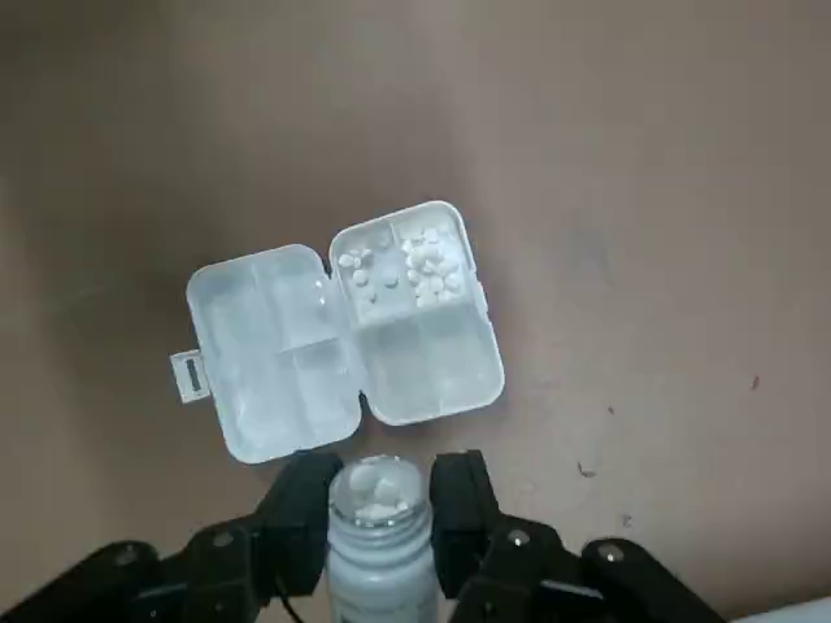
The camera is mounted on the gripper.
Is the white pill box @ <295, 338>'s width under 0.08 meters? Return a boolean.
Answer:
False
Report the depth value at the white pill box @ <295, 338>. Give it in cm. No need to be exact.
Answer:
About 27 centimeters.
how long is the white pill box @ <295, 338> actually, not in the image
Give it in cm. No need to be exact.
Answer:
About 16 centimeters.
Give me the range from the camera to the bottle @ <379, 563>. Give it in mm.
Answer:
About 114 millimeters.
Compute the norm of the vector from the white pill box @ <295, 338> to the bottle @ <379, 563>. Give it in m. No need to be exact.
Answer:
About 0.18 meters.
